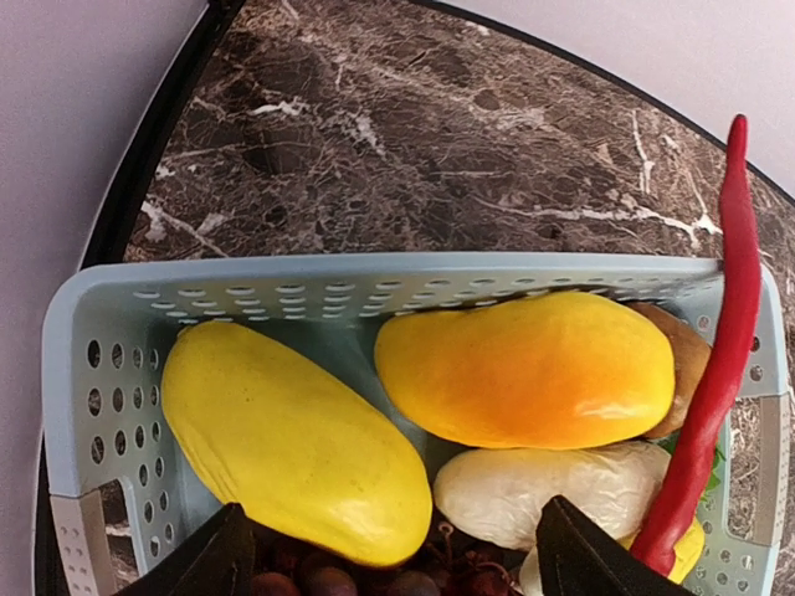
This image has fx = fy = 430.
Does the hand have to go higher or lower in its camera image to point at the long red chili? Down.
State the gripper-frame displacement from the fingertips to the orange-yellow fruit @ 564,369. 0.06m right, 0.01m up, 0.05m forward.
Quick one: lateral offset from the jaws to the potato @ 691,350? 0.13m right.
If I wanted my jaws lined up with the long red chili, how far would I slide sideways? 0.11m right.
